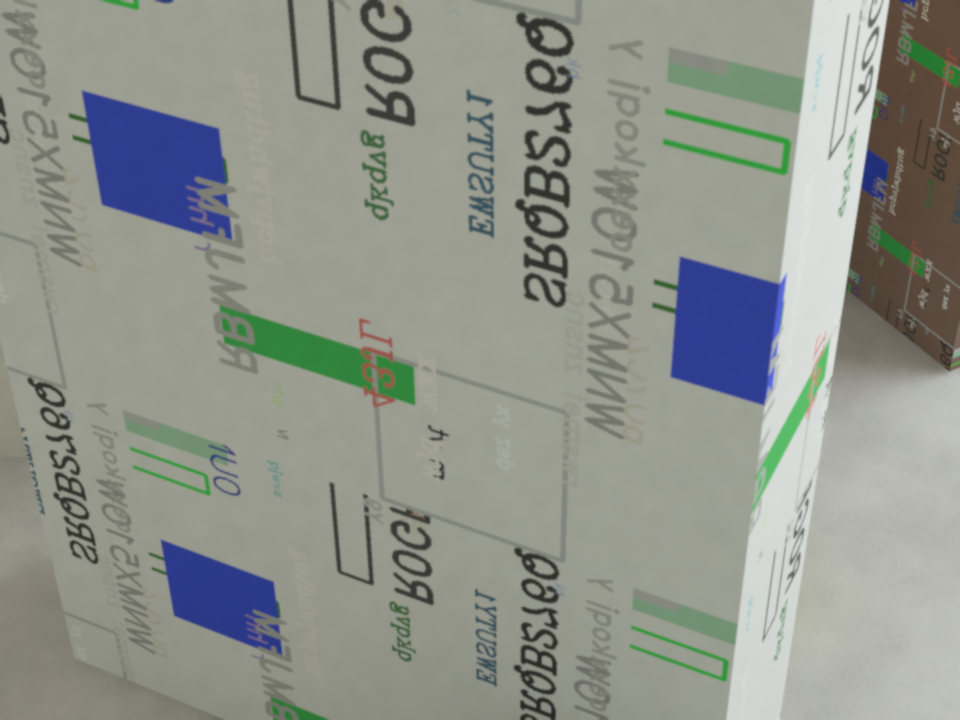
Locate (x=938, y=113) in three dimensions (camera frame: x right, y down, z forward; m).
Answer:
(0.152, -0.082, 0.600)

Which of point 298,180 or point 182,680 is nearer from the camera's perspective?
point 298,180

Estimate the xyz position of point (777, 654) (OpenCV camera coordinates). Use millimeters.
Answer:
(77, 76, 467)

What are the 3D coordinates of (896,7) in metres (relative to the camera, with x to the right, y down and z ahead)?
(0.138, -0.117, 0.600)

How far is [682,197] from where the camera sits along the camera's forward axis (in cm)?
33.9

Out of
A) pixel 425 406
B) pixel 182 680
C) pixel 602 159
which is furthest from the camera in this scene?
pixel 182 680

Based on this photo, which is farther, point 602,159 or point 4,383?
point 4,383

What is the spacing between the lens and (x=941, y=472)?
0.605m

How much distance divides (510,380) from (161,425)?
4.33 inches

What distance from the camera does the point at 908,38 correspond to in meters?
0.600

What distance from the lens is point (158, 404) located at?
0.452 meters

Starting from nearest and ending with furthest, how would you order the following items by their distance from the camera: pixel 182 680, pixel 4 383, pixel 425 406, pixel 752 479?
pixel 752 479 < pixel 425 406 < pixel 182 680 < pixel 4 383

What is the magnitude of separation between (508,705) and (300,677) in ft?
0.219

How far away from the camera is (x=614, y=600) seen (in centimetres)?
41.7

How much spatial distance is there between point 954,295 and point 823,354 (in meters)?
0.239

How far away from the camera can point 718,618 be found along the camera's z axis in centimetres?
40.5

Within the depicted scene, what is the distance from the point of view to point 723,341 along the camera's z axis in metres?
0.356

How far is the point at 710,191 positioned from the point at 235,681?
242mm

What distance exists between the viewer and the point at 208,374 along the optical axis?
0.435 m

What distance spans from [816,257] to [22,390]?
8.62 inches

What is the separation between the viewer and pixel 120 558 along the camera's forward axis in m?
0.501

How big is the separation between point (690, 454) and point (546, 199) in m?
0.064
